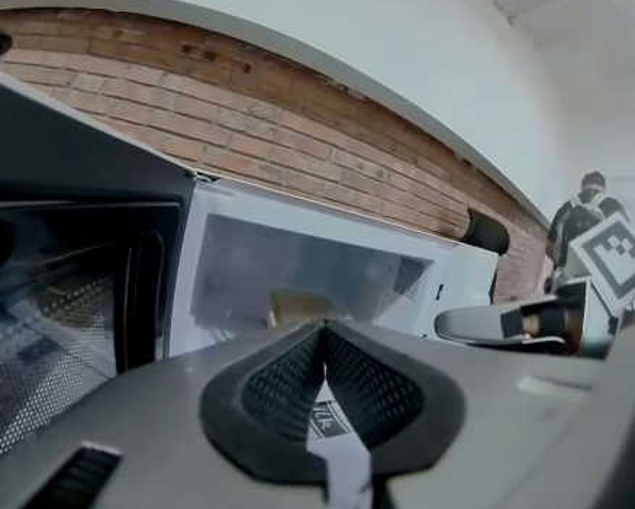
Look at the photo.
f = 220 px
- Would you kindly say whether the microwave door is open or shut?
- It is open.
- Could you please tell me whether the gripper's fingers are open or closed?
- The gripper's fingers look closed or nearly closed at their tips.
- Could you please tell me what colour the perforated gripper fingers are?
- The perforated gripper fingers are black.
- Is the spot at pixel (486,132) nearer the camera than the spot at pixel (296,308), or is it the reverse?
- The spot at pixel (296,308)
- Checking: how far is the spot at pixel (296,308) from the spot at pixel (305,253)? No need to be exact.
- 19 cm
